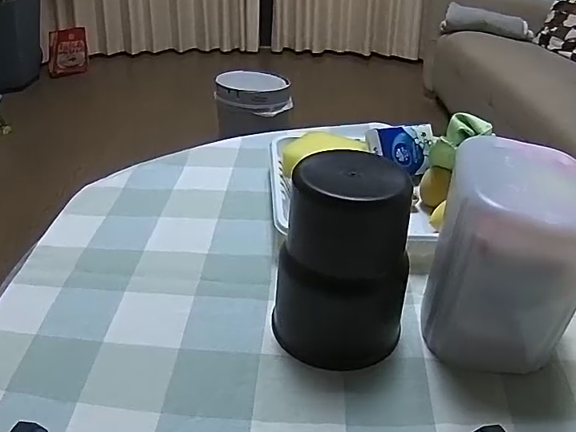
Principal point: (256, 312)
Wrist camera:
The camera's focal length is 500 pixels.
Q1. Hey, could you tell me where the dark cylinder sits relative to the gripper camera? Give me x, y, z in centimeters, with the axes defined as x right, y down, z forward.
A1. [4.6, -1.4, 26.5]

